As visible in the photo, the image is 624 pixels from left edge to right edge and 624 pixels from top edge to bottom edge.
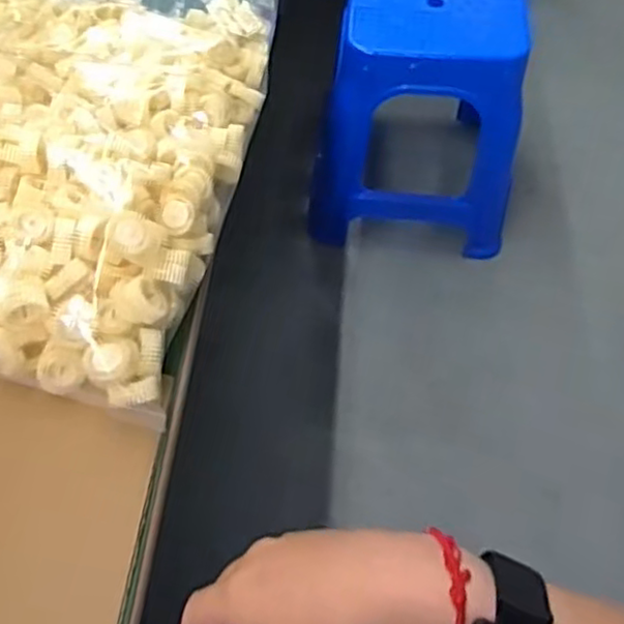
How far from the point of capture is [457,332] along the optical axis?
142.2cm

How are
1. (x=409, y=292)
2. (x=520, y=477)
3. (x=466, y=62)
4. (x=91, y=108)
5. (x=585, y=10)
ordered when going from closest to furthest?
(x=91, y=108) < (x=466, y=62) < (x=520, y=477) < (x=409, y=292) < (x=585, y=10)

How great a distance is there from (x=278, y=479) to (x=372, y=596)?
2.897 feet

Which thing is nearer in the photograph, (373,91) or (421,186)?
(373,91)

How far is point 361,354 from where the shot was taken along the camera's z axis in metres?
1.37

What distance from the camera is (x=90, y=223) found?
47.0cm

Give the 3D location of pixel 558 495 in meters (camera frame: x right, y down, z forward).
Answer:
(0.401, 0.292, 1.296)

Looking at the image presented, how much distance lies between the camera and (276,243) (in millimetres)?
1428

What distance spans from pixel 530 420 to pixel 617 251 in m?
0.40

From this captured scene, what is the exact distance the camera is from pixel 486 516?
49.35 inches

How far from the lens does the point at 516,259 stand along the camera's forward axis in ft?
4.85

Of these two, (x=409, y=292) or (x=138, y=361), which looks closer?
(x=138, y=361)

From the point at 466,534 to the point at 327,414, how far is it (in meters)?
0.28

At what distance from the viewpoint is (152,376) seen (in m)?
0.46

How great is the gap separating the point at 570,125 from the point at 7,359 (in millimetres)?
1545

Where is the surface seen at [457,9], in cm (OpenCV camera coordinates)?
(24.1, -50.2, 113.1)

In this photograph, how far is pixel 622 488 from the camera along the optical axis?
1.29 meters

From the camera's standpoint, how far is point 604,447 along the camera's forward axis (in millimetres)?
1315

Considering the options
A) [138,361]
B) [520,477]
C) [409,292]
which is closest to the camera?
[138,361]

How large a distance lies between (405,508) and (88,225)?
2.959 feet

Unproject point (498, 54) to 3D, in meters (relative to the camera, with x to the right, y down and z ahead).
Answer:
(0.291, -0.408, 1.093)

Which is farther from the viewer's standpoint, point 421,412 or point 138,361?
point 421,412

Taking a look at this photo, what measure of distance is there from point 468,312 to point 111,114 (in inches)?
40.46
